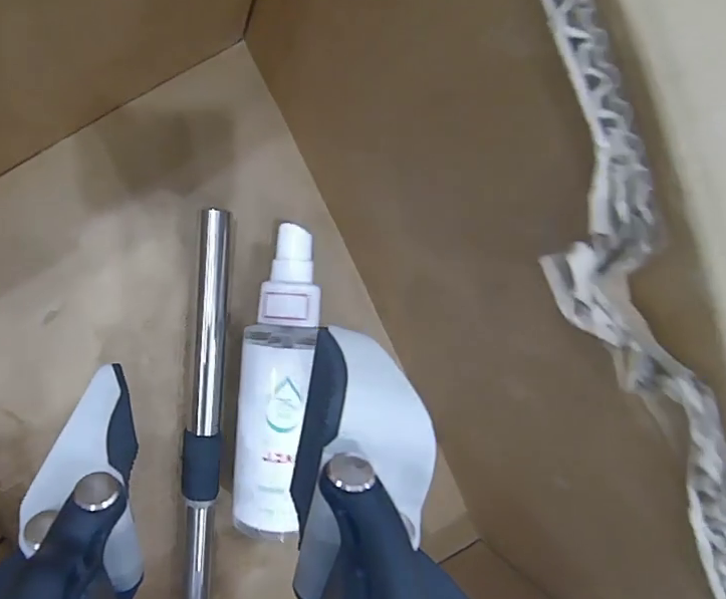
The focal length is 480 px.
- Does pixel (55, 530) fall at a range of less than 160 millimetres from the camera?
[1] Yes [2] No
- 1
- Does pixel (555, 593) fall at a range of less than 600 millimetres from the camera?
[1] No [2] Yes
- 2
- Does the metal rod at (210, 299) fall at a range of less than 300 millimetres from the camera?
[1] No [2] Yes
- 2
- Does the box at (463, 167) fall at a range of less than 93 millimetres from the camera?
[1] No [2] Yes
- 1
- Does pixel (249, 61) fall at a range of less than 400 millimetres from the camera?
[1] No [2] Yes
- 2
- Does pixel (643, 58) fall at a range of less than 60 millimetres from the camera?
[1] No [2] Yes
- 1
